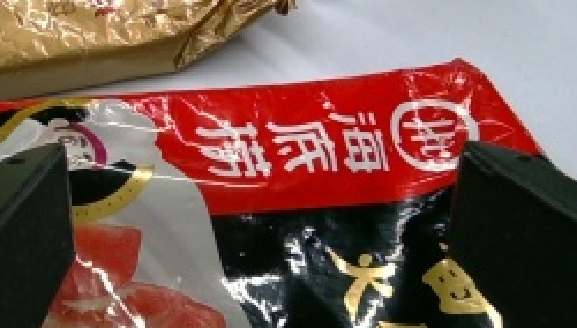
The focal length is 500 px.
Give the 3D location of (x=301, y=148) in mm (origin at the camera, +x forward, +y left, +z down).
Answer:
(141, -3, -4)

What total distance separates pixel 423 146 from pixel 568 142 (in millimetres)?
93

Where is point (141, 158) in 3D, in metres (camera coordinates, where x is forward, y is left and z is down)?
(0.122, 0.037, -0.001)

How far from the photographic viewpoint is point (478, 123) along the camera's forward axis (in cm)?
16.4

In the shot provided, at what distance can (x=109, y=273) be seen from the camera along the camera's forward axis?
108 millimetres

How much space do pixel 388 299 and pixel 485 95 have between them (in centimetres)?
7.8

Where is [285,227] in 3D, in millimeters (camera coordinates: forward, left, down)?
(130, 1, 16)

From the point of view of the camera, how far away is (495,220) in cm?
8.7

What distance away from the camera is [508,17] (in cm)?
26.0

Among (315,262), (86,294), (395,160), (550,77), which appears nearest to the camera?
(86,294)

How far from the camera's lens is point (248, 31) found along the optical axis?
8.15 inches

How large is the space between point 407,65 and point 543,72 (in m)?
0.07

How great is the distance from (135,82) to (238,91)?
5.1cm

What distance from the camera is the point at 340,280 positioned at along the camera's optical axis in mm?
131

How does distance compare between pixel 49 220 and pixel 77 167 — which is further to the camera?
pixel 77 167

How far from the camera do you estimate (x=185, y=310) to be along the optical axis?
11.2 centimetres

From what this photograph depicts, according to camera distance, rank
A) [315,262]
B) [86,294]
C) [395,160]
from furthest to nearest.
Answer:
[395,160] > [315,262] > [86,294]

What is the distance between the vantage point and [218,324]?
4.50 inches

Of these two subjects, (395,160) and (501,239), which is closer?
(501,239)

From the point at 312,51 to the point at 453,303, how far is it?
0.389 feet

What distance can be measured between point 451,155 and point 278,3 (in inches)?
3.13

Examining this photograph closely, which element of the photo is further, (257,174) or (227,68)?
(227,68)

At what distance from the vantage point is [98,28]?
6.26 inches
